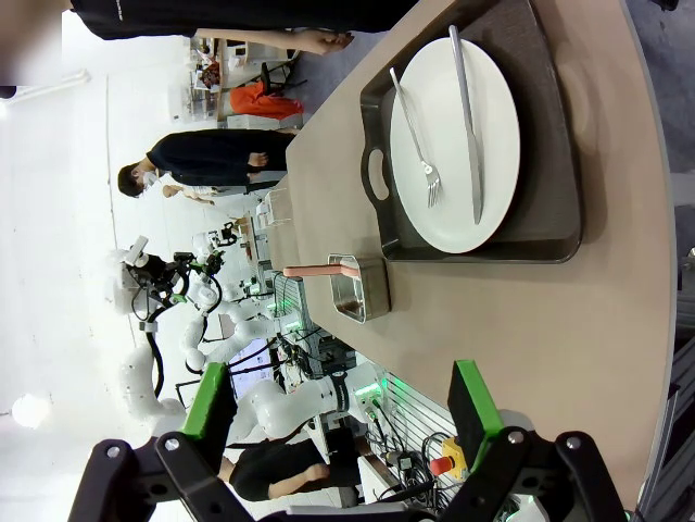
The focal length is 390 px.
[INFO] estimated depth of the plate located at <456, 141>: 1.4 ft.
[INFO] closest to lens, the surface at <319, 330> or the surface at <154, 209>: The surface at <319, 330>.
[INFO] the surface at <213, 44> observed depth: 11.8 ft.
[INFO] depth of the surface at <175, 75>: 15.0 ft.
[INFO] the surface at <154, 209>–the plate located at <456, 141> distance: 15.9 ft.
